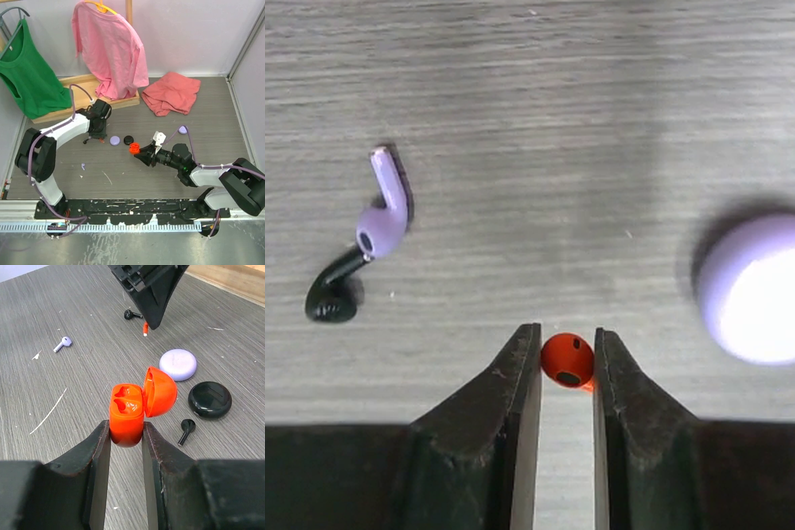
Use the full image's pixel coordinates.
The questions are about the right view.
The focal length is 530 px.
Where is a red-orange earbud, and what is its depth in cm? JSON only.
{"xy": [568, 360], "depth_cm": 13.9}
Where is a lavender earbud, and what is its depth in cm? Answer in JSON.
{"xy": [383, 215], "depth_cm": 16.2}
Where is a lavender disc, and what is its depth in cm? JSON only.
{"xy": [779, 288], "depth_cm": 15.6}
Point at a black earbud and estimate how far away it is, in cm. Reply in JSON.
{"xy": [332, 296], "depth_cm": 17.5}
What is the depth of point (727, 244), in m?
0.160
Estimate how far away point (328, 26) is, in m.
0.144
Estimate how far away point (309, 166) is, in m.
0.163
